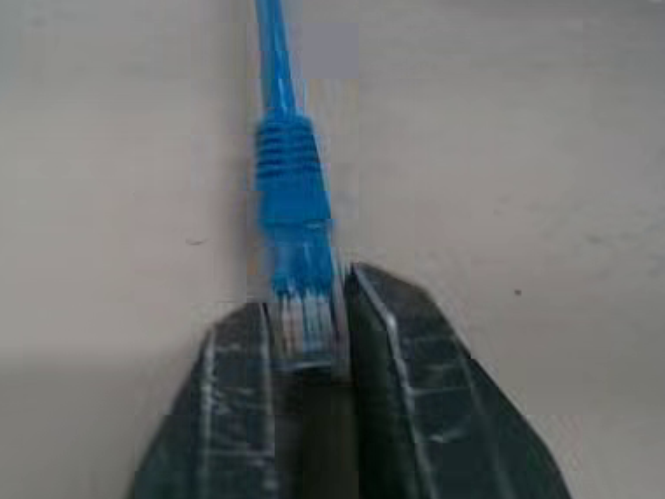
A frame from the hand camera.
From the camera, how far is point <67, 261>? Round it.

4 inches

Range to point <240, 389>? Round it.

3 inches

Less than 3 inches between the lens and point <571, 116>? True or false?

False

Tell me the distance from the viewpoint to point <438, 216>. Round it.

5 inches

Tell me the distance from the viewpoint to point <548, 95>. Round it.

5 inches

